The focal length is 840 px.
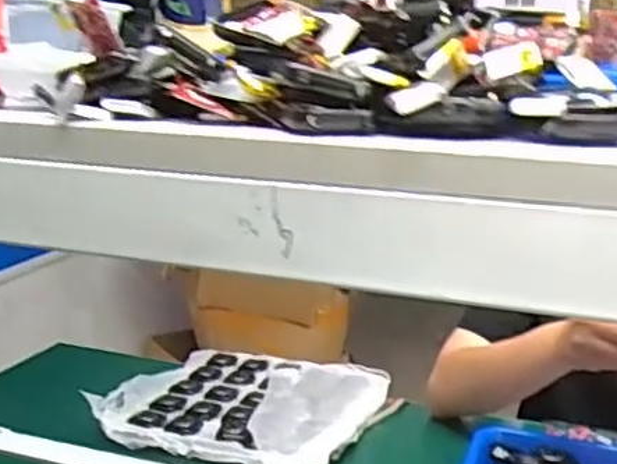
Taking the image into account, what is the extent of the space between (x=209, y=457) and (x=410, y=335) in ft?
5.799

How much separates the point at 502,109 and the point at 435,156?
36 millimetres

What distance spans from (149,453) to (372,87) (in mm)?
702

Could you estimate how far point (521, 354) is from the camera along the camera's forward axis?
0.897 meters

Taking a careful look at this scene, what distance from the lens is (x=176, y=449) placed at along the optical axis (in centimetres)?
90.6

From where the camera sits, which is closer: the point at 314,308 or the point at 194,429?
the point at 194,429

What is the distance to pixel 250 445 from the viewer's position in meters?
0.928

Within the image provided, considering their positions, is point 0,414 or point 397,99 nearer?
point 397,99

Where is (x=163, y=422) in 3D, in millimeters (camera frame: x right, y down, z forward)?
(-167, 220, 957)

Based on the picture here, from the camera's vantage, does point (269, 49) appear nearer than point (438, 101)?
No

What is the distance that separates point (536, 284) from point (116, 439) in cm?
70.5

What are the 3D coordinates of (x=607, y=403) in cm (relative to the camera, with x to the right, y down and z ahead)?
(36.1, 20.7, 102.4)

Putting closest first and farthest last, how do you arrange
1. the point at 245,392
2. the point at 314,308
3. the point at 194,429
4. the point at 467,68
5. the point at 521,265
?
the point at 521,265 → the point at 467,68 → the point at 194,429 → the point at 245,392 → the point at 314,308

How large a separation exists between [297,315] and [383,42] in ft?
5.791

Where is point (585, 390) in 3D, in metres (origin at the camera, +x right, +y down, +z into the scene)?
(0.341, 0.196, 1.047)

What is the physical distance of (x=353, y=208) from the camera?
0.329 m

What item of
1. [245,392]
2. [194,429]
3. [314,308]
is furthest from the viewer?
[314,308]

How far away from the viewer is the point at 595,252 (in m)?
0.311

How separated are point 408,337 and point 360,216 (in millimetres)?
2343

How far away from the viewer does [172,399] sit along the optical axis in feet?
3.378

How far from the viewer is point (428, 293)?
13.33 inches

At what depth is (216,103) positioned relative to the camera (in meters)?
0.371

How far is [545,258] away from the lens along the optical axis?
31.9 centimetres
